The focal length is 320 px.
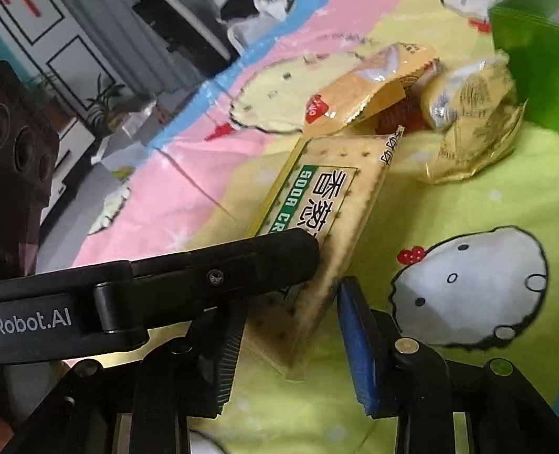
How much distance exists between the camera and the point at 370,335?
0.083 metres

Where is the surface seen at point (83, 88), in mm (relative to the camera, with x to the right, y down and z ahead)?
(-1353, -912, 1763)

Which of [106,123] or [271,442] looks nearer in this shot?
[271,442]

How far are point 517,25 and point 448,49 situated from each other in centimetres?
13.2

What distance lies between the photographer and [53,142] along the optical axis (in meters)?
0.142

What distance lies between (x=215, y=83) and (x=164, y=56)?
5.166 ft

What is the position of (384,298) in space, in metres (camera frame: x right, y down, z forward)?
(0.049, 0.034, 0.143)

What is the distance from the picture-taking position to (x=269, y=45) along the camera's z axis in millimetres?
373

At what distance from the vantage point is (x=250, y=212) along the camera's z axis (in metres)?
0.220

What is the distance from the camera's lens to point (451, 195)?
15.7 cm

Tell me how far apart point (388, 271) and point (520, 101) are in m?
0.134

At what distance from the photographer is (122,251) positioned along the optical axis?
26.0cm

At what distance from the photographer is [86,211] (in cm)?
155.5

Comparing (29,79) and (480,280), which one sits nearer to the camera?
(480,280)

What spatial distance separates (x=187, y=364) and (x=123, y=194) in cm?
26.6

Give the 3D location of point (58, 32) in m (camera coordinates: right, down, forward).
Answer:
(-1.509, -1.260, 1.496)

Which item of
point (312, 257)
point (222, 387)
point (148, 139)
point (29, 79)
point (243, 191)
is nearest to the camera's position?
point (222, 387)

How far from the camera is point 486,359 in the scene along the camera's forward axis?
4.05 inches

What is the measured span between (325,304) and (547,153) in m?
0.154

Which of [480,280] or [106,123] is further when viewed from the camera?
[106,123]

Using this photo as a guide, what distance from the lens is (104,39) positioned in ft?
5.312

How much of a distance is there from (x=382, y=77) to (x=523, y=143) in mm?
96

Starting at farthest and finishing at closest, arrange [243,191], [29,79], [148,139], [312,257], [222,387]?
[29,79] → [148,139] → [243,191] → [312,257] → [222,387]
